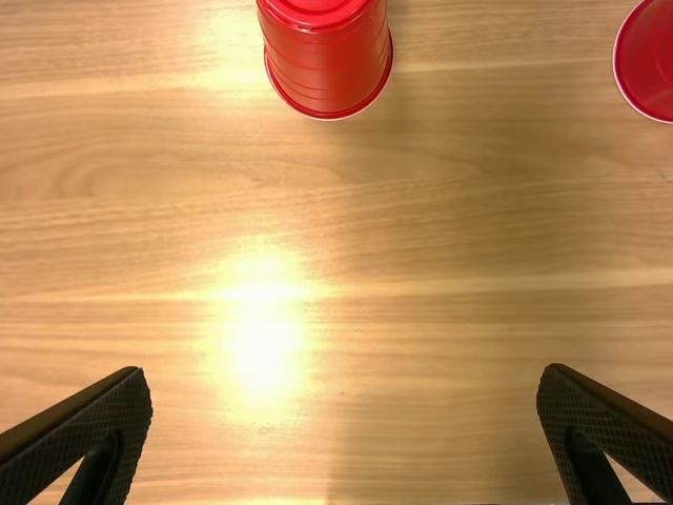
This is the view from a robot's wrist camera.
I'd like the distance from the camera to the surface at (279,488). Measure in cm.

The surface at (279,488) sits about 33 cm away.

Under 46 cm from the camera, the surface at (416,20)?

yes

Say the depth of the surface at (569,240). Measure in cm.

Maybe 31 cm.

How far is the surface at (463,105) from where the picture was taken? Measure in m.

The surface at (463,105) sits about 0.30 m away.

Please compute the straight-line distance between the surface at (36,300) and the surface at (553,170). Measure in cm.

It's about 42 cm.

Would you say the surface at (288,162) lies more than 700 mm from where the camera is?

no

